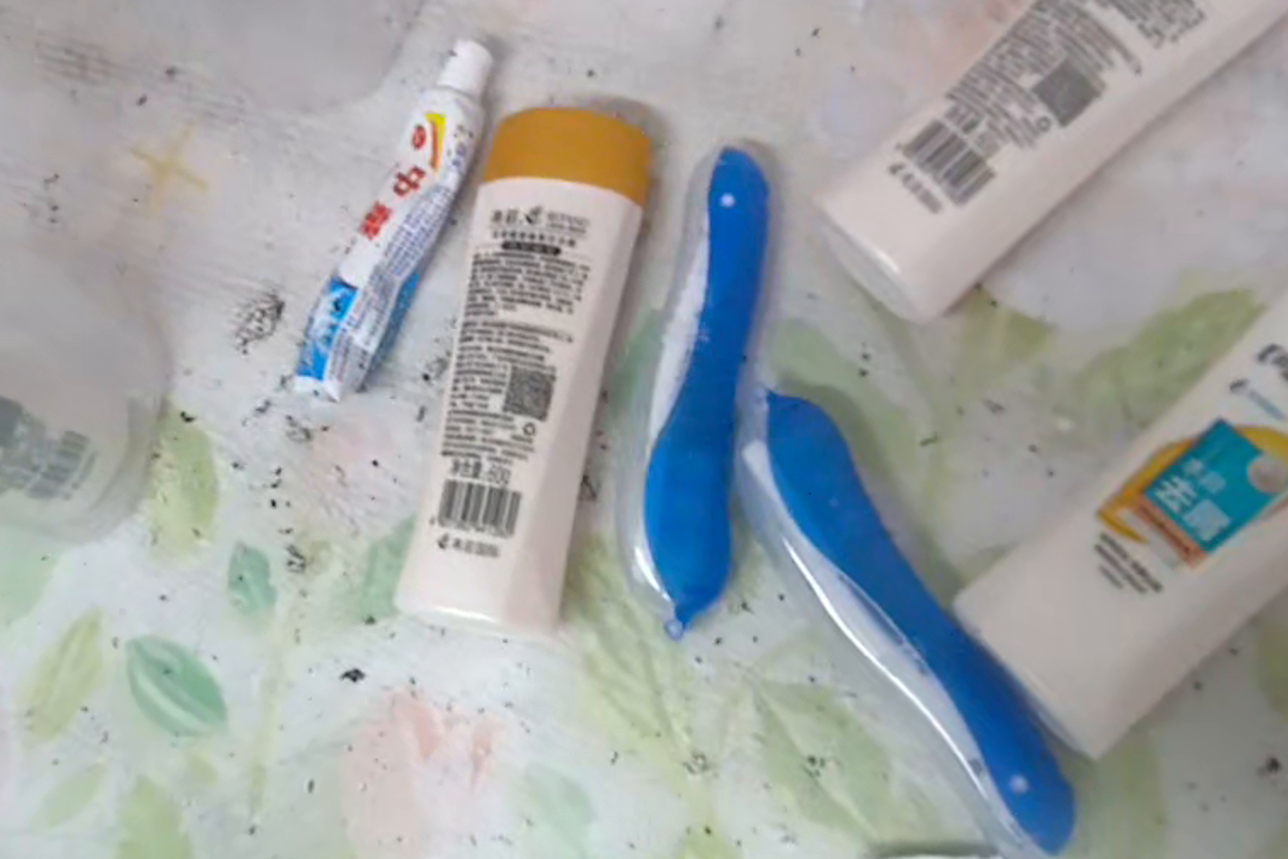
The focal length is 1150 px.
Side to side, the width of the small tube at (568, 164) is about 3.5 cm.
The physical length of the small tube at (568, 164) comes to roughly 11.7 cm.
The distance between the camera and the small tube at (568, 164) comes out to 27.2 cm.
